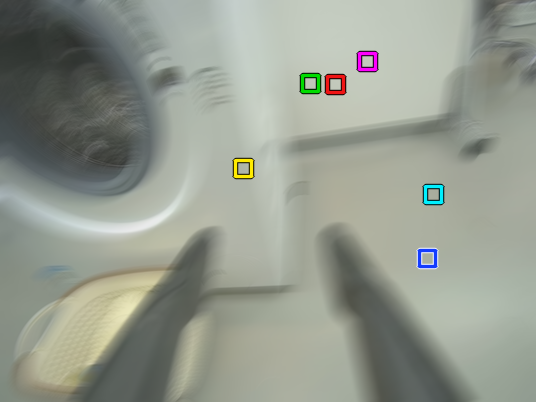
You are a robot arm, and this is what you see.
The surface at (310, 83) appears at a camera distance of 898 mm.
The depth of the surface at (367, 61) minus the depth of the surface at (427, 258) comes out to 260 mm.
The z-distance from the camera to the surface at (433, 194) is 741 mm.
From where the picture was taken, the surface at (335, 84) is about 895 mm away.
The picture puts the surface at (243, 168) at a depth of 395 mm.
